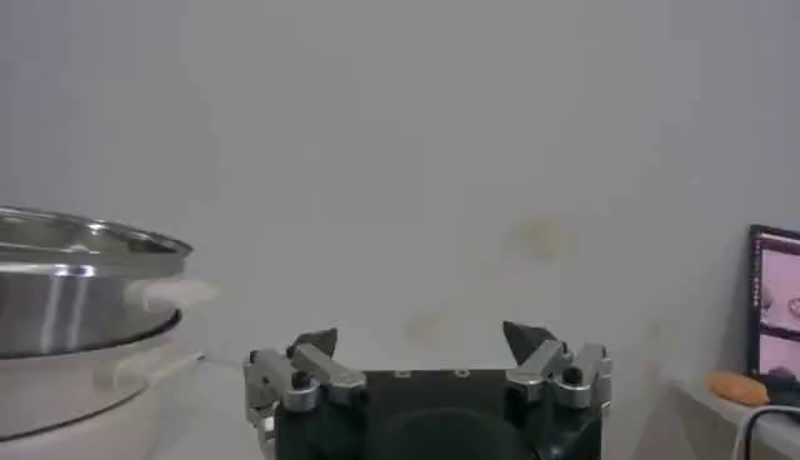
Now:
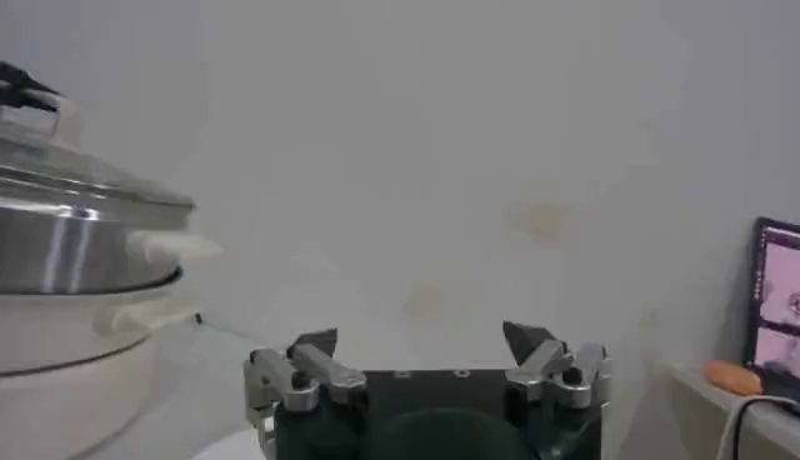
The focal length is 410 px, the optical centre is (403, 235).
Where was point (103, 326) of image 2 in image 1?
[103, 381]
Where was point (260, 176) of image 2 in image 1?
[255, 208]
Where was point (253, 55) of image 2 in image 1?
[243, 89]
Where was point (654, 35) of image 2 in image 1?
[637, 51]
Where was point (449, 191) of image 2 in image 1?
[444, 214]
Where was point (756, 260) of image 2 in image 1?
[752, 267]
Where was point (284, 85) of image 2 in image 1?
[275, 117]
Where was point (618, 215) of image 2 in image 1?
[613, 229]
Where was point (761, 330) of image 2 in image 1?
[763, 338]
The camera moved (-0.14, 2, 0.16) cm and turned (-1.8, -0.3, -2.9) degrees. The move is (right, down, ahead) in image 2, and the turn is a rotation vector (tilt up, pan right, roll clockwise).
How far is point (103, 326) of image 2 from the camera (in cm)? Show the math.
Match in image 1: (103, 381)
Lens distortion: small
Without the rotation = (103, 381) rotated by (1.8, 0.3, 2.9) degrees = (103, 351)
Disparity in y = 351 − 326 = 25 px
Pixels from centre = 351 − 235 = 116 px
Depth = (focal length × move down − pixels from centre × move ahead) ÷ disparity = (410 × 2 − 116 × 0.16) ÷ 25 = (820 − 18.56) ÷ 25 = 801.44 ÷ 25 = 32.1 cm
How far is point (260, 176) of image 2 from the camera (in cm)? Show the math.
Match in image 1: (255, 208)
Lens distortion: small
Without the rotation = (255, 208) rotated by (1.8, 0.3, 2.9) degrees = (259, 188)
Disparity in y = 188 − 176 = 12 px
Pixels from centre = 188 − 235 = -47 px
Depth = (focal length × move down − pixels from centre × move ahead) ÷ disparity = (410 × 2 − (-47) × 0.16) ÷ 12 = (820 − (-7.52)) ÷ 12 = 827.52 ÷ 12 = 69.0 cm
